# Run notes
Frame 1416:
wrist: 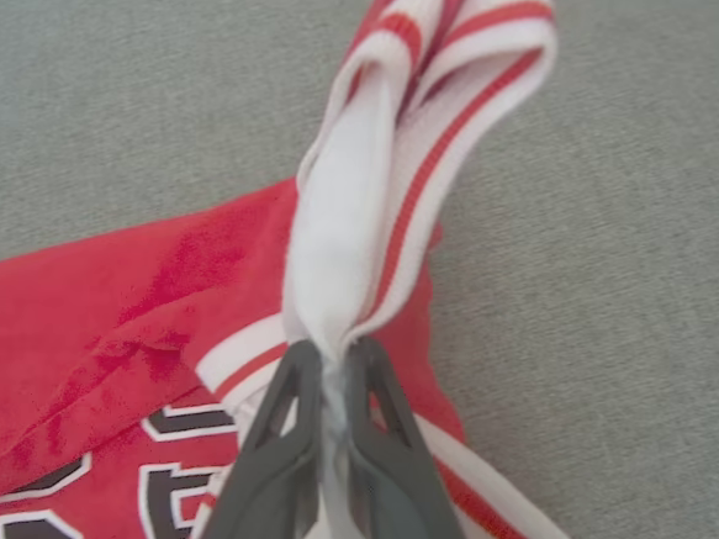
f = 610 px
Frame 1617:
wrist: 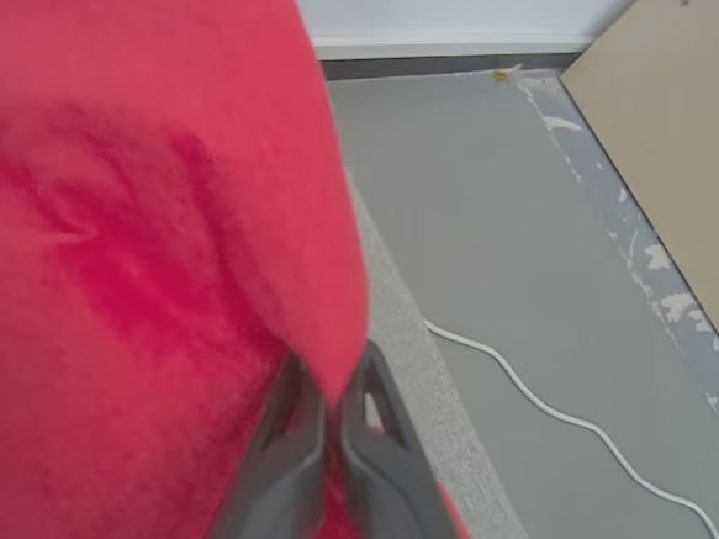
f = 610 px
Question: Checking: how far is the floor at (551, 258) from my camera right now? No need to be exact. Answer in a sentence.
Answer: The distance between the lens and the floor at (551, 258) is 75 centimetres.

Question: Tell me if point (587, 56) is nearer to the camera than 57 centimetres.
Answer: No

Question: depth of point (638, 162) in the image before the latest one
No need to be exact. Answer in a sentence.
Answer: The depth of point (638, 162) in the image before the latest one is 21 centimetres.

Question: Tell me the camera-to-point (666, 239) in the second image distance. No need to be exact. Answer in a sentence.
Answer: The distance between the lens and point (666, 239) in the second image is 85 centimetres.

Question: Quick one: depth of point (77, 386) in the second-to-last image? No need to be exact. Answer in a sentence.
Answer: Along the camera's viewing axis, point (77, 386) in the second-to-last image is 19 centimetres out.

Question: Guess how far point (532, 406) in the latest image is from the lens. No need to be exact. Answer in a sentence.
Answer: From where the picture was taken, point (532, 406) in the latest image is about 64 centimetres away.

